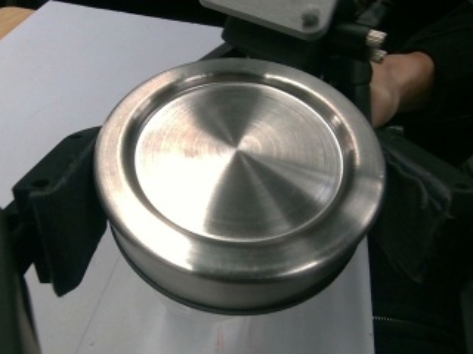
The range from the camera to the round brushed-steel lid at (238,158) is 8.7 centimetres.
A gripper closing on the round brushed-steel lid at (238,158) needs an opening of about 7.3 centimetres.
